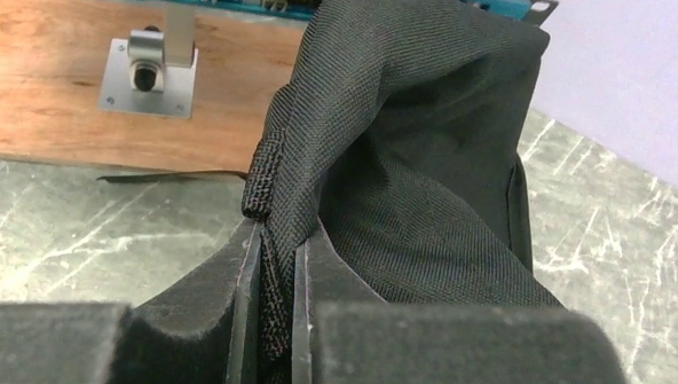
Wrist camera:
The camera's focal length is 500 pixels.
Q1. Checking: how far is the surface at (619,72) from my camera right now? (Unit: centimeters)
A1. Approx. 61.8 centimetres.

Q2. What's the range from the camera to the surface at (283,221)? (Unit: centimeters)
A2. Approx. 12.4 centimetres.

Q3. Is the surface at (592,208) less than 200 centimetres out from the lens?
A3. Yes.

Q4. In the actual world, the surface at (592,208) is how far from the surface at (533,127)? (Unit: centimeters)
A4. Approx. 12.8 centimetres.

